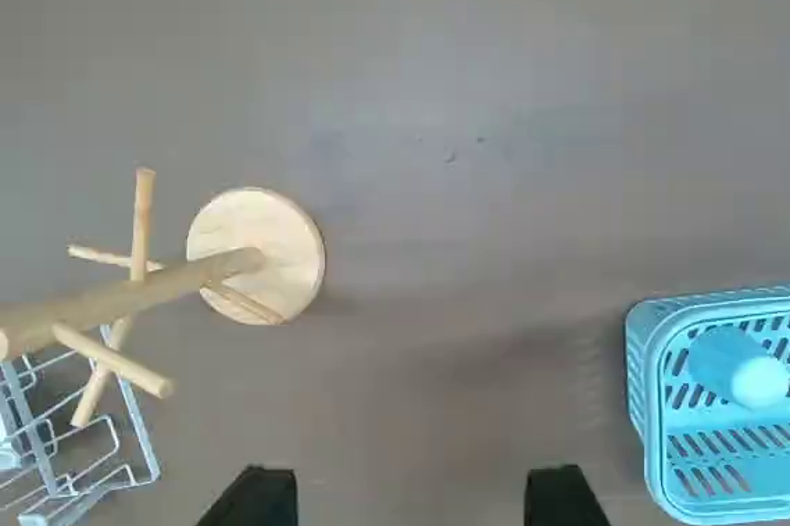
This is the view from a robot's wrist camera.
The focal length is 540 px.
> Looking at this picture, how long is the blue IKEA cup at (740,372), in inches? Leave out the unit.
4.2
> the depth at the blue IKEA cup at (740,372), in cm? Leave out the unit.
51.5
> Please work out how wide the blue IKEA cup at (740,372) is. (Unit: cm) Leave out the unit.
6.4
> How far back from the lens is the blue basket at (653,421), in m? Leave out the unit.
0.468
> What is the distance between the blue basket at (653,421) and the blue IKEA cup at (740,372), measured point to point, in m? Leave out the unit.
0.119
